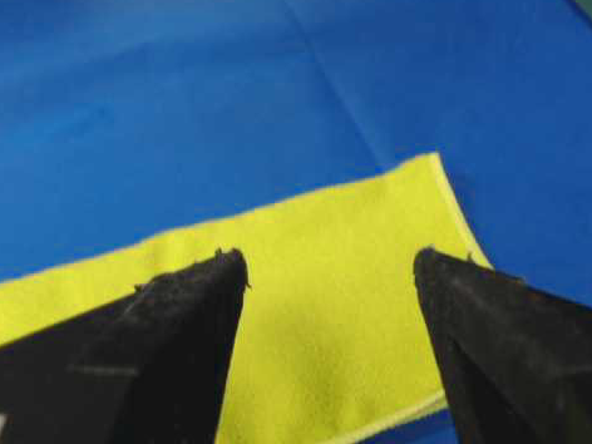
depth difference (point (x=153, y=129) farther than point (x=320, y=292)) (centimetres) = 11.2
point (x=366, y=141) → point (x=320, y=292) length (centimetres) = 12.1
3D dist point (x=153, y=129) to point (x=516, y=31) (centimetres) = 23.9
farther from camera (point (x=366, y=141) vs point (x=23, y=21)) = point (x=23, y=21)
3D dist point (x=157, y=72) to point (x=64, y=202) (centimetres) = 11.8
